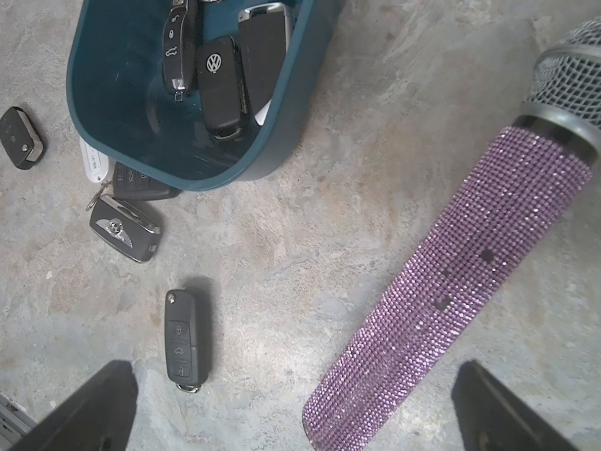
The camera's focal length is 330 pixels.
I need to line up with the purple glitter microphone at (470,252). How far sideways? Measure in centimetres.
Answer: Right 8.1 cm
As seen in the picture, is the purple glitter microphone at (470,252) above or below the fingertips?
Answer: Above
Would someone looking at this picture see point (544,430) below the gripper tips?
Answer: Yes
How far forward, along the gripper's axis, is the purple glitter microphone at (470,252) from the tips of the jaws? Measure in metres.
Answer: 0.061 m
